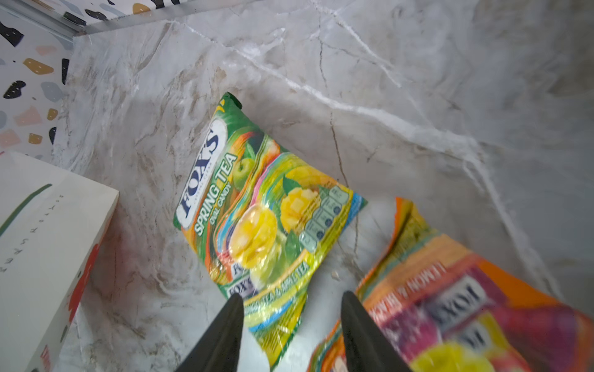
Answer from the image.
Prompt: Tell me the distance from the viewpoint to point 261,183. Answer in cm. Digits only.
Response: 14.7

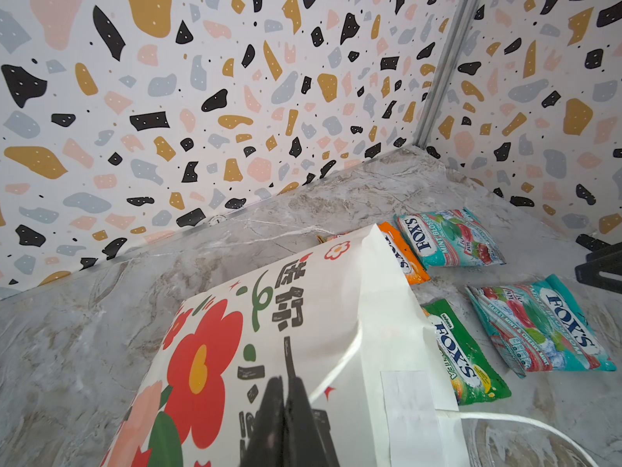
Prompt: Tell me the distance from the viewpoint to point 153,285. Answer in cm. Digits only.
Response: 42.6

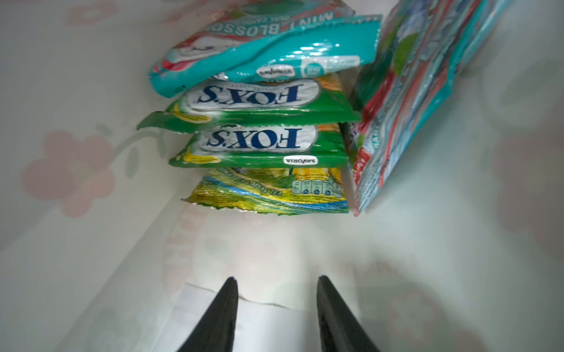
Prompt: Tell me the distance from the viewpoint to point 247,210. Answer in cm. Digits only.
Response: 17.7

